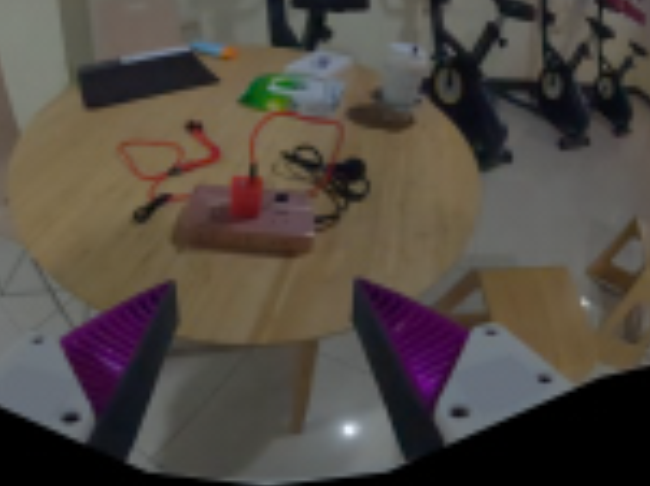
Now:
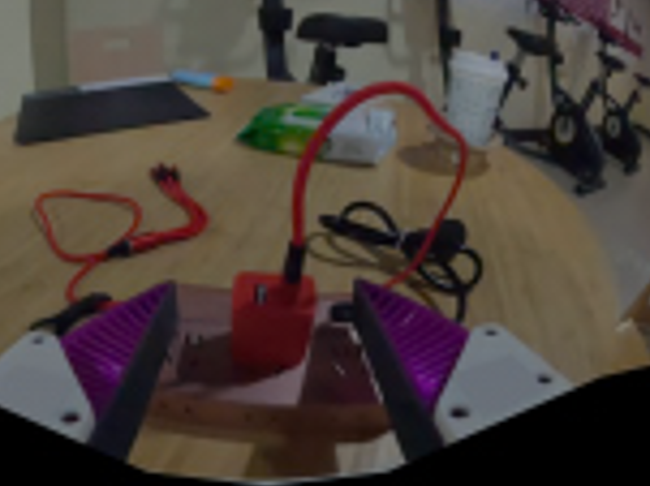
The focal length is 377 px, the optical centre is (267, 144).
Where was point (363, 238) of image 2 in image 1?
[305, 165]
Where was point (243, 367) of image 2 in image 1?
[236, 217]
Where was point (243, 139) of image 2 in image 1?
[243, 101]
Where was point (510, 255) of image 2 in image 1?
[400, 183]
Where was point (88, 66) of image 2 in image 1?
[113, 27]
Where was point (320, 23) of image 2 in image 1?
out of view
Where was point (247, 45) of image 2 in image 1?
out of view
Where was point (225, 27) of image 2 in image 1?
out of view
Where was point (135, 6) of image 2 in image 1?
out of view
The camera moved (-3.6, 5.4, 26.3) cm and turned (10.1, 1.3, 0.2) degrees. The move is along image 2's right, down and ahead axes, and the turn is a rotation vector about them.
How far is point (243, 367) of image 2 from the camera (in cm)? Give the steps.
In image 1: (236, 217)
Lens distortion: too large to triangulate
Depth by eye ≈ 16.7 cm
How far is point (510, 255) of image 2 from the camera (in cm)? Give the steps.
In image 1: (400, 183)
Lens distortion: too large to triangulate
Depth by eye ≈ 29.9 cm
